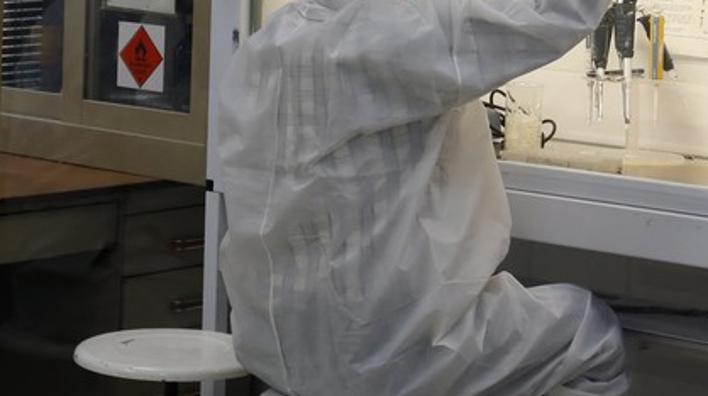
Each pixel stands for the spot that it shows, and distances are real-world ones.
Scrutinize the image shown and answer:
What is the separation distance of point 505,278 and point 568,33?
16.5 inches

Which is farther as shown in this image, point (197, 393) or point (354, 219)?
point (197, 393)

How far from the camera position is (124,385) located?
4.06 m

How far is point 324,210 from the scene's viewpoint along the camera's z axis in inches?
111

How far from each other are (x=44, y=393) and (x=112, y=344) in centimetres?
93

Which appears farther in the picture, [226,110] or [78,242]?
[78,242]

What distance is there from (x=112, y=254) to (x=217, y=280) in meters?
0.59

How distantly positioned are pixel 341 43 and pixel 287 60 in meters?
0.10

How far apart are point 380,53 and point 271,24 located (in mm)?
236

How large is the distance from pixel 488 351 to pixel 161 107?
132 cm

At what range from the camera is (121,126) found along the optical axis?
3948 mm

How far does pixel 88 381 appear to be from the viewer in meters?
4.06

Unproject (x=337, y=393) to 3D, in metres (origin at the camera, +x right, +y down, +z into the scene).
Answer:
(-0.02, 0.30, 2.85)

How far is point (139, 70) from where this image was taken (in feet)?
12.9

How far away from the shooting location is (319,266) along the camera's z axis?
2.84 metres

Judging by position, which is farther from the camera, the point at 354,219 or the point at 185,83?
the point at 185,83

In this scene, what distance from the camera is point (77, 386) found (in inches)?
160

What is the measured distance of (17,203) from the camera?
3.82 m

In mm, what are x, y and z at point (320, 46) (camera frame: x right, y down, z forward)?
(-49, -227, 2789)

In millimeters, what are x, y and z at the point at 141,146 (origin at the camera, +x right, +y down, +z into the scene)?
(-447, -109, 3951)

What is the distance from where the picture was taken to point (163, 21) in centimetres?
391
